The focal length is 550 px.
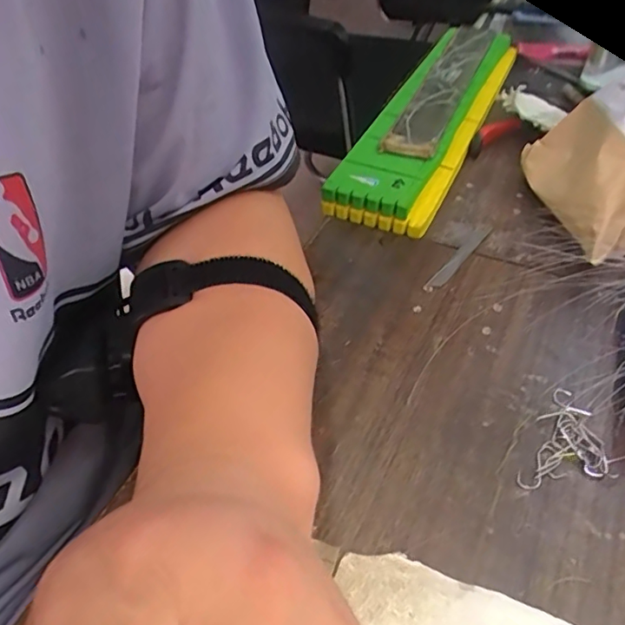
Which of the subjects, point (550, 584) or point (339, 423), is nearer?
point (550, 584)

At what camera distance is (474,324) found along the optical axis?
13.21 inches

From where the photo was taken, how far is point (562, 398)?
0.980ft

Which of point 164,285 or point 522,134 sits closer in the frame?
point 164,285

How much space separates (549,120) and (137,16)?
364mm

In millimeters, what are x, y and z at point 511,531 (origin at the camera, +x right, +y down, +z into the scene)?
(91, 100, 252)

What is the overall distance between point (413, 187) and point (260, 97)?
0.15 meters

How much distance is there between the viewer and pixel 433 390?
0.31 metres

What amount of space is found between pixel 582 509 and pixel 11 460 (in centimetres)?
26.4

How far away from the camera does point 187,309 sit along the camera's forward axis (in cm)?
24.8

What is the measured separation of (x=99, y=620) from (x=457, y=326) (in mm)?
278

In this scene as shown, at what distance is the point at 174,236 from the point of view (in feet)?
1.00

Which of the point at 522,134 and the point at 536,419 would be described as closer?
the point at 536,419

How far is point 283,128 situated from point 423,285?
0.13m

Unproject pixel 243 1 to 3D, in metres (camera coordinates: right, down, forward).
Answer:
(-0.036, -0.163, 0.290)

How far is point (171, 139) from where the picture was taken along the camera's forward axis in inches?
10.61

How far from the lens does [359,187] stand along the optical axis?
40.3 centimetres

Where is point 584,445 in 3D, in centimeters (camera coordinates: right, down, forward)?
(13.6, 6.6, 27.6)

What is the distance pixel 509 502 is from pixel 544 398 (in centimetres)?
6.5

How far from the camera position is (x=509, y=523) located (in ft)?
0.84

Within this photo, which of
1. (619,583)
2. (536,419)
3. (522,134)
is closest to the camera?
(619,583)

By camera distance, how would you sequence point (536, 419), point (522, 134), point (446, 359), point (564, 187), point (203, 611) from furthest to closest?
point (522, 134) > point (564, 187) > point (446, 359) > point (536, 419) > point (203, 611)

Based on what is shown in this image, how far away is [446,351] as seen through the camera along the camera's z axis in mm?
328
